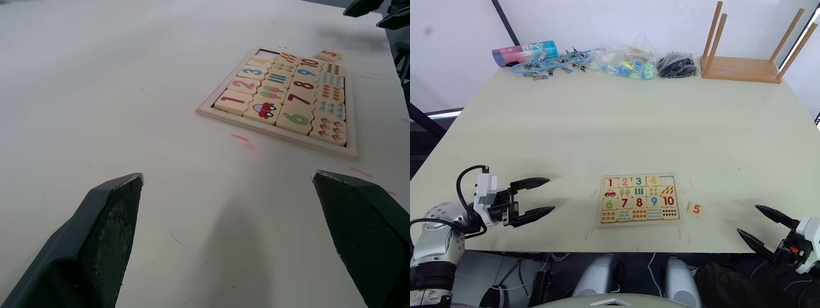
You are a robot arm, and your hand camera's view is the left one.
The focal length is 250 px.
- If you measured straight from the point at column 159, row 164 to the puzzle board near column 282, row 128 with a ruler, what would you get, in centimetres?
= 10.5
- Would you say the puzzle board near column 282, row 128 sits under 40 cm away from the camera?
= yes
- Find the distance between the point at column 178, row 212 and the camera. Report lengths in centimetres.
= 13.8
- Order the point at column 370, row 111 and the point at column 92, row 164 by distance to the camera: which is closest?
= point at column 92, row 164
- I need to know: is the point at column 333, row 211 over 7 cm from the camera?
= yes
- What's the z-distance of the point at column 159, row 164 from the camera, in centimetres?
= 16.4
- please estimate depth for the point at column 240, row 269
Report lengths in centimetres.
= 11.8
